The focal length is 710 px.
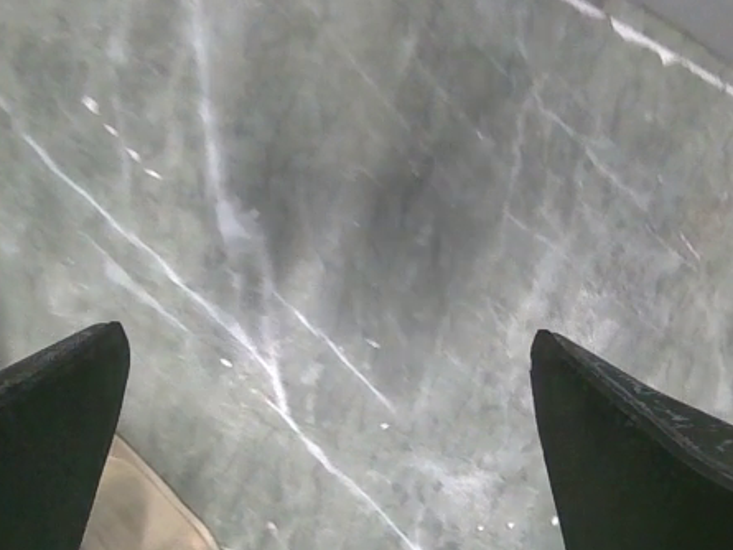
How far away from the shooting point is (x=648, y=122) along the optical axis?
0.724ft

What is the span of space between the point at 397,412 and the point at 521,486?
0.050 metres

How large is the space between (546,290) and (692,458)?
0.500 ft

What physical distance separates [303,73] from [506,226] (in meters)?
0.081

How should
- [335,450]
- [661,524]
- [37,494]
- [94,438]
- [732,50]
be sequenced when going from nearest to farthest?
[661,524] → [37,494] → [94,438] → [732,50] → [335,450]

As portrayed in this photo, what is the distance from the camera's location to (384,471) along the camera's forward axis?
0.247 meters

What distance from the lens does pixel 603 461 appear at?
107mm

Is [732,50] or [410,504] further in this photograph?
[410,504]

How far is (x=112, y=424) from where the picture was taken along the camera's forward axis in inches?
5.61

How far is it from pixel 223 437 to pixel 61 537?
0.131 metres

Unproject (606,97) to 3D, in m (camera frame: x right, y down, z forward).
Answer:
(0.074, -0.055, 0.220)

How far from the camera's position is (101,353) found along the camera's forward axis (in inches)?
5.27

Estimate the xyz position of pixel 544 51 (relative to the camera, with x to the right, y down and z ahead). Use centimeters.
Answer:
(5.5, -6.9, 21.8)

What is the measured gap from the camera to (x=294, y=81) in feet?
0.730

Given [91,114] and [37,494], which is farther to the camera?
[91,114]

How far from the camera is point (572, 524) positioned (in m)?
0.122

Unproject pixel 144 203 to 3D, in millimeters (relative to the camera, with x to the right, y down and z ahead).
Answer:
(-73, -24, 232)

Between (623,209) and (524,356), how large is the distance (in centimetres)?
5.7

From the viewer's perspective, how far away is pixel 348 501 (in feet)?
0.821

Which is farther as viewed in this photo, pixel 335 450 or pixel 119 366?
pixel 335 450

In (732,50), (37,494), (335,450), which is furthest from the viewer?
(335,450)

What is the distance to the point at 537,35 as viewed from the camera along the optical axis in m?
0.217

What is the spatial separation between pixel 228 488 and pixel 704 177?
0.189 m
